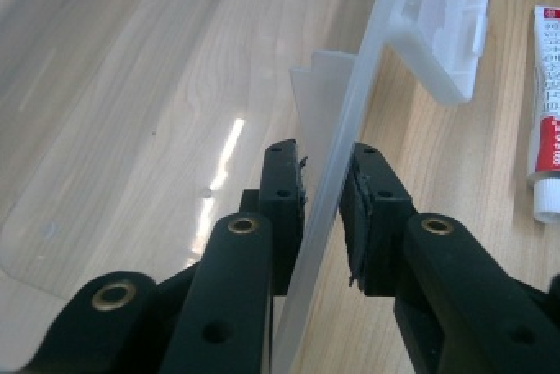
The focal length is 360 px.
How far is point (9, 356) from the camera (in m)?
0.169
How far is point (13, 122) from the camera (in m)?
0.220
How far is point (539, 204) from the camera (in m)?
0.155
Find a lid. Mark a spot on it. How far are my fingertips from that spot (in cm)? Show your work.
Where the fingertips would meet: at (326, 183), depth ~ 11.2 cm
Lid: at (554, 189), depth ~ 15.2 cm
Forward = object depth - fingertip depth = 15.2 - 11.2 = 4.0 cm
Right of the fingertips ~ 10.2 cm
Down from the fingertips ~ 0.3 cm
Distance = sqrt(forward**2 + right**2 + down**2) = sqrt(4.0**2 + 10.2**2 + 0.3**2) = 11.0 cm
